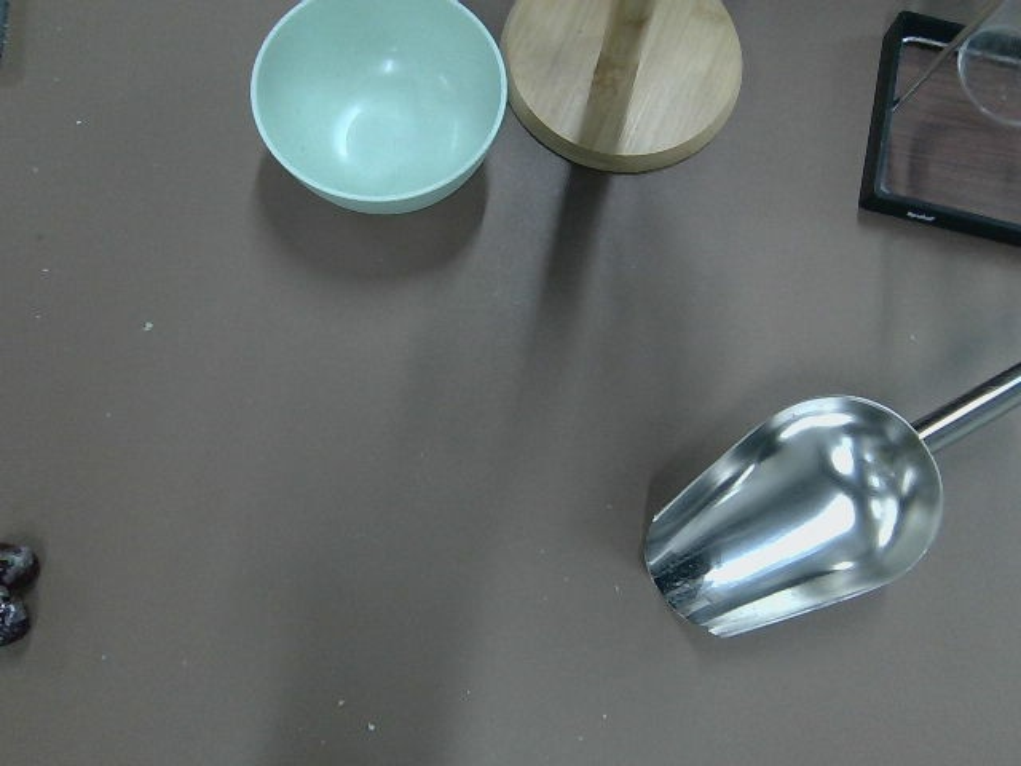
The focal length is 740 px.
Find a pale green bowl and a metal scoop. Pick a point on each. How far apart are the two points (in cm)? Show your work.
Pale green bowl: at (380, 94), depth: about 43.8 cm
Metal scoop: at (820, 506), depth: about 38.0 cm
Gap across the image: about 33.4 cm
Depth gap = 43.8 - 38.0 = 5.8 cm
Straight-line distance = sqrt(gap across the image^2 + depth gap^2) = sqrt(33.4^2 + 5.8^2) = 33.9 cm
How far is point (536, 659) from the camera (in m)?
0.380
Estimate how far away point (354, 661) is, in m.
0.377
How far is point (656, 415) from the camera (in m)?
0.412
